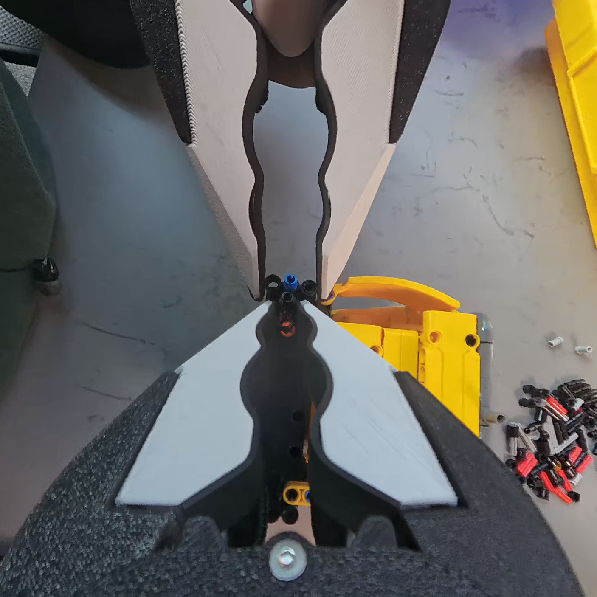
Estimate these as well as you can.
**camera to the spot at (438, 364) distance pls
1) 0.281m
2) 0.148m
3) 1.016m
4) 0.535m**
2) 0.148m

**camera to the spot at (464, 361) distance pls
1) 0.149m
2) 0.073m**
1) 0.149m

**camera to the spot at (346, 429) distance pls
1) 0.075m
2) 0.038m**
1) 0.075m

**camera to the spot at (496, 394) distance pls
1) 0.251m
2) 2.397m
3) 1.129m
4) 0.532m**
1) 0.251m

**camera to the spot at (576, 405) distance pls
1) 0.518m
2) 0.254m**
2) 0.254m

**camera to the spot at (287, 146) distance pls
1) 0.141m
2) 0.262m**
2) 0.262m

